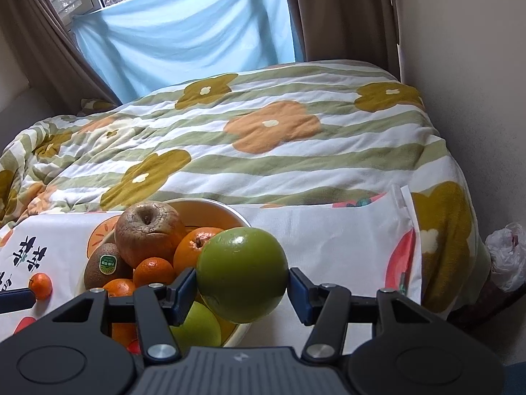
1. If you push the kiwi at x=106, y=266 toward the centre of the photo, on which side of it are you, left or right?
left
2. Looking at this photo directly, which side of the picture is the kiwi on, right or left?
left
